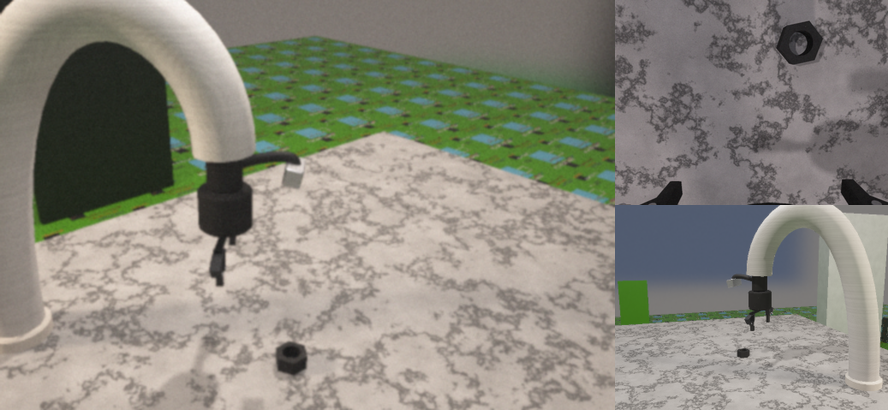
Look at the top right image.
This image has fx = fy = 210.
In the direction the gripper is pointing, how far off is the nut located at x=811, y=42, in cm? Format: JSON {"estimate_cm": 10.9}
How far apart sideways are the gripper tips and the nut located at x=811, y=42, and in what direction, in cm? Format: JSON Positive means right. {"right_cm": 5.5}
